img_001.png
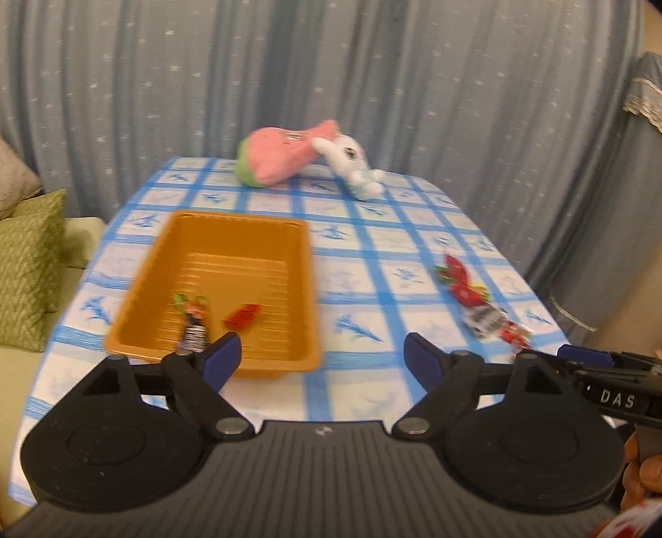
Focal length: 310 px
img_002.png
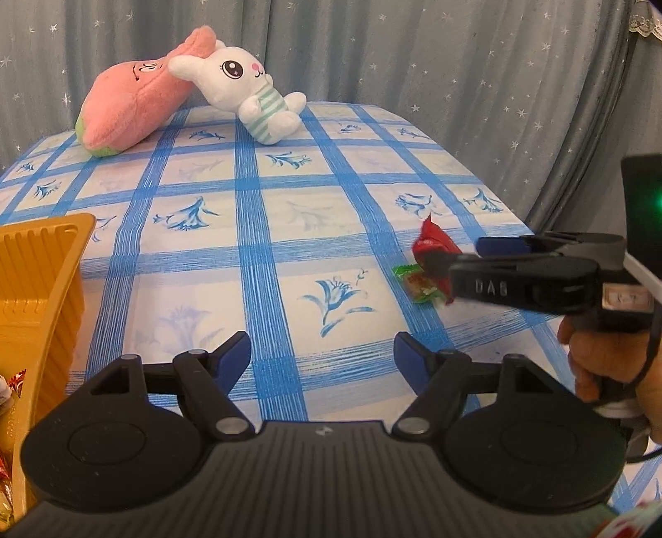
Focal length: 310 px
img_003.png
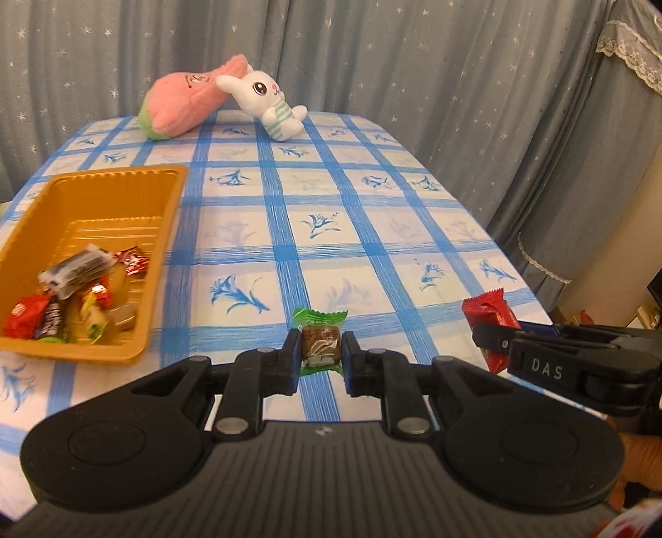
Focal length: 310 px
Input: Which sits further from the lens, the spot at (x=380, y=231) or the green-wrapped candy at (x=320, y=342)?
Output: The spot at (x=380, y=231).
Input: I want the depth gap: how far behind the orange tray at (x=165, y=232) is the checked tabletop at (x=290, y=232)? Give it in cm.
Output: by 13.2 cm
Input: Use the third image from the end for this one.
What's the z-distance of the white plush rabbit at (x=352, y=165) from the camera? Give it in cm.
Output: Estimated at 64.1 cm.
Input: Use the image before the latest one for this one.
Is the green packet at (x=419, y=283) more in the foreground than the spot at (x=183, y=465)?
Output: No.
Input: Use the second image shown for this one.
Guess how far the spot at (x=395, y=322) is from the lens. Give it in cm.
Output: That's 22.3 cm.
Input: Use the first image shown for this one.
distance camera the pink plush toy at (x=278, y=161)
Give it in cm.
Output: Roughly 61.2 cm from the viewpoint.
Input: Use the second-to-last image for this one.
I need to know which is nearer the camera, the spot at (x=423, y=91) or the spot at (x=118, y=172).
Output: The spot at (x=118, y=172), I think.
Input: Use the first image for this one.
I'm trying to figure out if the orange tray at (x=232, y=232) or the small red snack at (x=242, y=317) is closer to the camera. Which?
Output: Pretty sure it's the small red snack.
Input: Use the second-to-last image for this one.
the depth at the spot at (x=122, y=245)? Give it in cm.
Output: It's 23.3 cm away.
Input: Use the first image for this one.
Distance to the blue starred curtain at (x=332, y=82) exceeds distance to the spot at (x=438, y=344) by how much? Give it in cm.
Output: About 31.6 cm further away.
